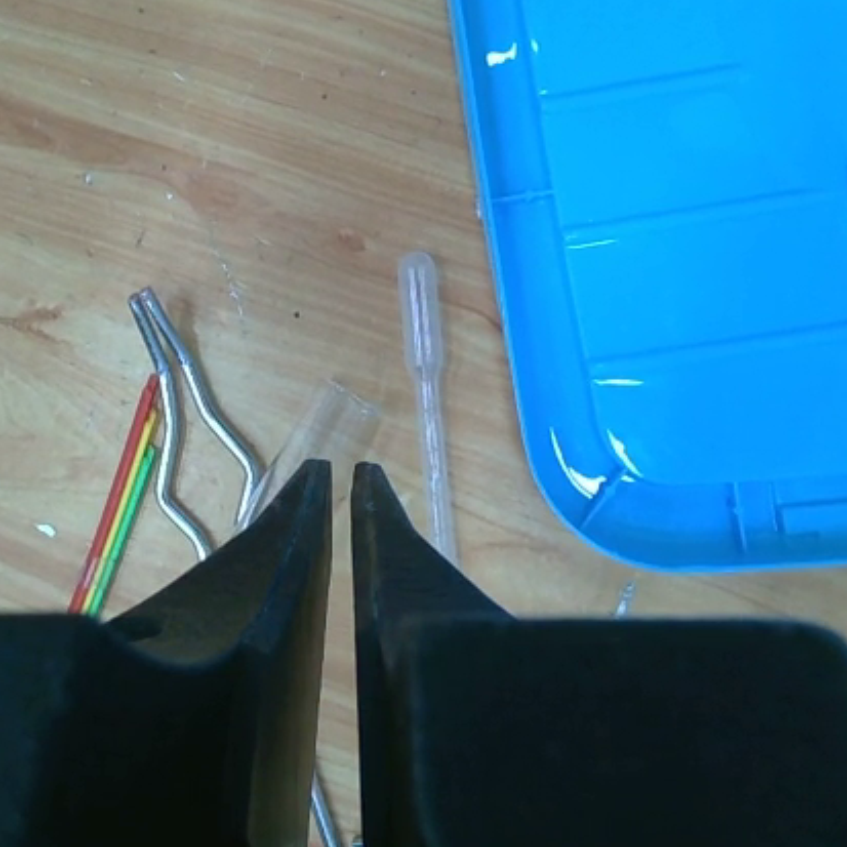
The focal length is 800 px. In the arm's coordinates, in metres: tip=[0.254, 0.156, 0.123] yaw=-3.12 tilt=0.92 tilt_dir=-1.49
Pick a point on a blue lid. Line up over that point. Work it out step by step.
Blue lid: at (753, 105)
Spot straight below the gripper: (382, 458)
Offset right in the image ≈ 0.114 m
Offset up in the image ≈ 0.108 m
Image right, in the arm's axes = (cos(yaw), sin(yaw)) = (cos(-3.12), sin(-3.12)) = (-1.000, -0.022)
Image up, in the arm's axes = (-sin(yaw), cos(yaw)) = (0.022, -1.000)
Move = offset right × image right + offset up × image up = 0.114 × (-1.000, -0.022) + 0.108 × (0.022, -1.000) = (-0.112, -0.111) m
New position = tip + move = (0.254, 0.156) + (-0.112, -0.111) = (0.142, 0.045) m
Length of the move = √((-0.112)² + (-0.111)²) = 0.158 m
Lined up before the move (within 0.02 m)? 0.158 ≥ 0.02, so no
